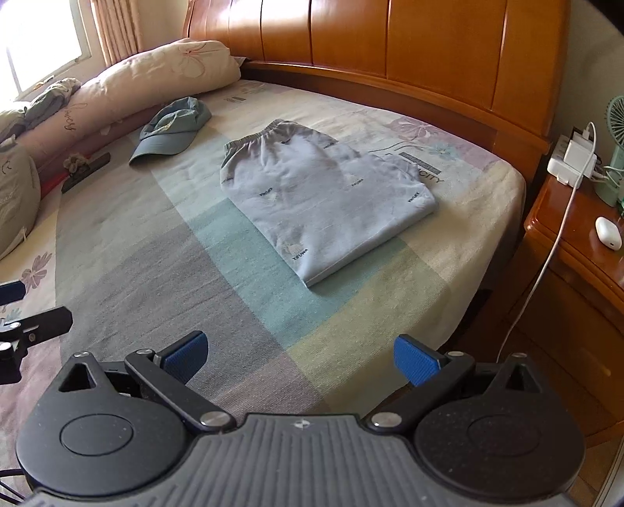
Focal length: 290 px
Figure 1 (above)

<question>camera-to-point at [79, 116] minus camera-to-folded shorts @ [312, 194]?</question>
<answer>about 7.8 in</answer>
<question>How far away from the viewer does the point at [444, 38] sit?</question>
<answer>about 14.6 in</answer>
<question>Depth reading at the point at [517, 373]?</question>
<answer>about 2.8 in</answer>
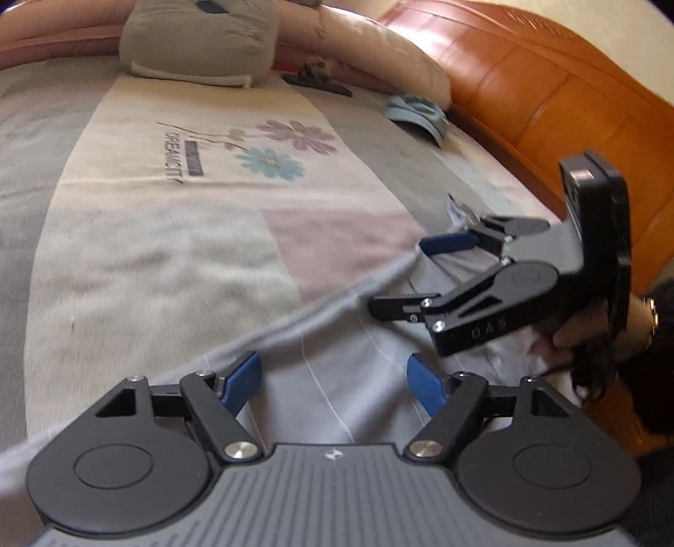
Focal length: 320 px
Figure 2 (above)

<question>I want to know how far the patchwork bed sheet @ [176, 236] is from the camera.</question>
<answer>about 7.5 in</answer>
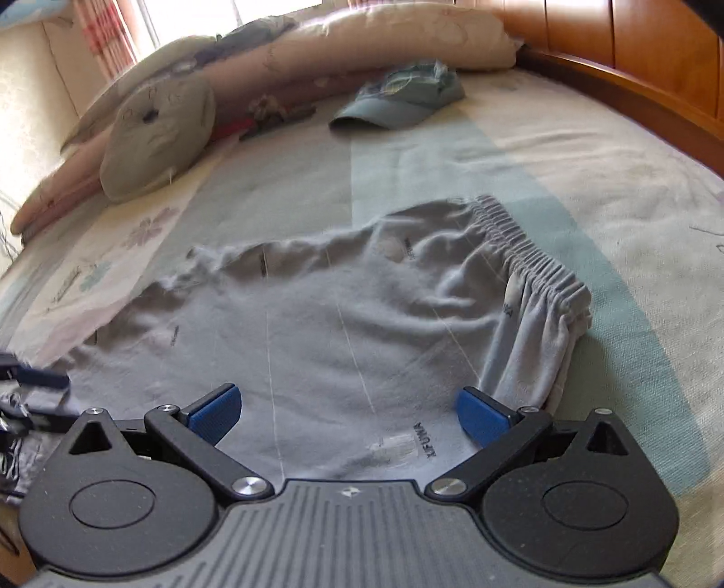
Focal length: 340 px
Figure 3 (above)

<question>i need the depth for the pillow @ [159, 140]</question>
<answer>about 21.0 in</answer>
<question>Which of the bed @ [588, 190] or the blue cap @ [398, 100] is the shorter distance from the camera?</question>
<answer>the bed</answer>
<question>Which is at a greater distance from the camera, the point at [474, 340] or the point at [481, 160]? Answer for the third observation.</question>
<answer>the point at [481, 160]</answer>
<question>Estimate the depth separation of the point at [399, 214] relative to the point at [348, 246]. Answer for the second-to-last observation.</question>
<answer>about 2.9 in</answer>
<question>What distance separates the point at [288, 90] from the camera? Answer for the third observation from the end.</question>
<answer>about 28.7 in</answer>
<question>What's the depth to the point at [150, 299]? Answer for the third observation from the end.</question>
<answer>about 11.7 in</answer>
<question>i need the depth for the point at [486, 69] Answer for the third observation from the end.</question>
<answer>about 13.7 in</answer>
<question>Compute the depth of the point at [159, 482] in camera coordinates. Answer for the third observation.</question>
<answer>about 2.0 in</answer>
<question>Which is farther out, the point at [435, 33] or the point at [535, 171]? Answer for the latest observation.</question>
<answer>the point at [435, 33]</answer>
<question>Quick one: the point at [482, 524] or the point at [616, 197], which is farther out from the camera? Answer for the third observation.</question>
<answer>the point at [616, 197]</answer>
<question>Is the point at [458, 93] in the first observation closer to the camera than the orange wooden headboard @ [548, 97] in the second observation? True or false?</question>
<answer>true</answer>
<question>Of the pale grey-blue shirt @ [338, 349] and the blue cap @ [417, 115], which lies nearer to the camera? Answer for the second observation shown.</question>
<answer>the pale grey-blue shirt</answer>
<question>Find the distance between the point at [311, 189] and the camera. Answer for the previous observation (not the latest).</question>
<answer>about 11.7 in</answer>
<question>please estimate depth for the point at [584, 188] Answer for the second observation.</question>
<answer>about 4.5 in</answer>
